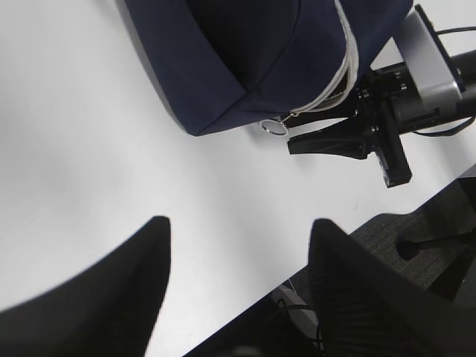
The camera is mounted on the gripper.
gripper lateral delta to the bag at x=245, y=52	0.002 meters to the right.
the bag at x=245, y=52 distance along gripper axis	0.153 meters.
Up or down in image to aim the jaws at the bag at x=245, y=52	Up.
